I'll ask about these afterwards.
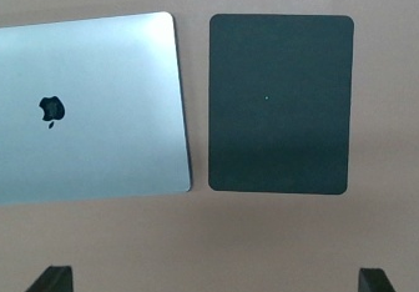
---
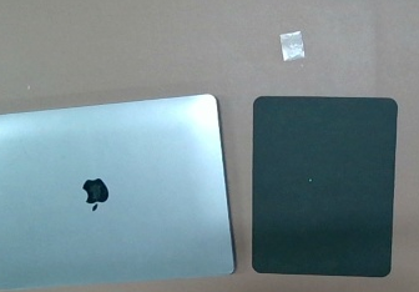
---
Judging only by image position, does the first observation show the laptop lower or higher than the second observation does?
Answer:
higher
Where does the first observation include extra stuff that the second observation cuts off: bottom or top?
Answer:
bottom
